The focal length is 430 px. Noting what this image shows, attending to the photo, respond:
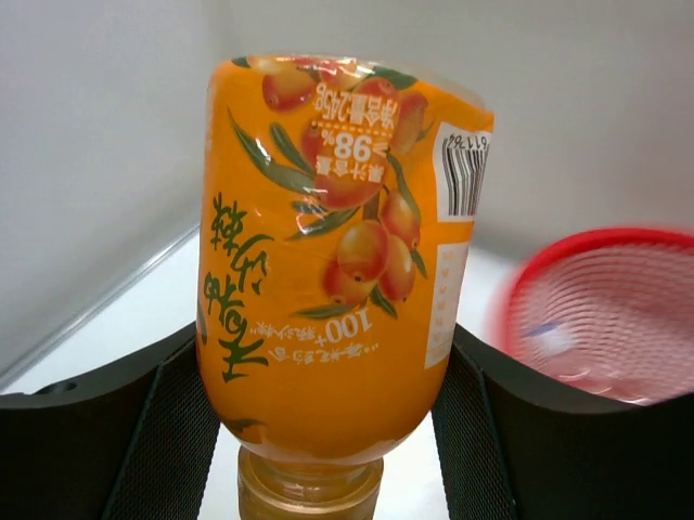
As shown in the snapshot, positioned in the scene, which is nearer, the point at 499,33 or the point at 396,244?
the point at 396,244

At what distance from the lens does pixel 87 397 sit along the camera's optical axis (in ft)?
0.226

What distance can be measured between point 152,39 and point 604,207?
0.688 metres

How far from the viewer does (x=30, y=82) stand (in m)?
0.549

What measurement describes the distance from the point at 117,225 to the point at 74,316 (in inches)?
6.63

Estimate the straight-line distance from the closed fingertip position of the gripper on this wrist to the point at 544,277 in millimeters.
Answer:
304

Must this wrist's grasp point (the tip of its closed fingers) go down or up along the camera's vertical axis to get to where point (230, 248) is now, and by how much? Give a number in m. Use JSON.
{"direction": "up", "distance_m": 0.020}

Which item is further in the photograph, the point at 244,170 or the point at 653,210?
the point at 653,210

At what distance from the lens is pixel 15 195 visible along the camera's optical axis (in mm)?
584

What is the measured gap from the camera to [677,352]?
39.2 cm

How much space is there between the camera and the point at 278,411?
0.078 meters

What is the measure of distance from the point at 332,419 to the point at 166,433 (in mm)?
31

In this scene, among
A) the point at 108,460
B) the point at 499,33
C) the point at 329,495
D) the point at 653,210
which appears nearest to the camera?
the point at 108,460

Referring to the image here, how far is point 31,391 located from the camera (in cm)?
57.9

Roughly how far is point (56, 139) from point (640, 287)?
0.743 meters

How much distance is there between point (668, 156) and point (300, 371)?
484mm

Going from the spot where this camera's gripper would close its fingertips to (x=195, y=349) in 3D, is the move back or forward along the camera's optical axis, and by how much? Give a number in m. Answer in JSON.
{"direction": "back", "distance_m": 0.048}

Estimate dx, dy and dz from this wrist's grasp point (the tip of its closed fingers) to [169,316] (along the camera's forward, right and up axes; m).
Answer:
(0.489, -0.262, -0.059)

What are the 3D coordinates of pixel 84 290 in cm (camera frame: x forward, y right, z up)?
(72.4, -45.3, -4.2)

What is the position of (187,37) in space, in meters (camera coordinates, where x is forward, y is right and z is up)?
(0.697, -0.266, 0.381)

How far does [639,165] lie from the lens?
43.3cm

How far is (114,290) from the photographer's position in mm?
710

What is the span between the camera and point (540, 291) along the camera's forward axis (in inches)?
15.68

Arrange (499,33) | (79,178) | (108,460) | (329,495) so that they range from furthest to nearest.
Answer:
(79,178) → (499,33) → (329,495) → (108,460)

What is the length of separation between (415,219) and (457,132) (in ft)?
0.060

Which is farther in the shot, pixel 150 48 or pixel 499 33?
pixel 150 48

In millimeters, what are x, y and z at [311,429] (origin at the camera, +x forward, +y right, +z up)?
(78, -7, -30)
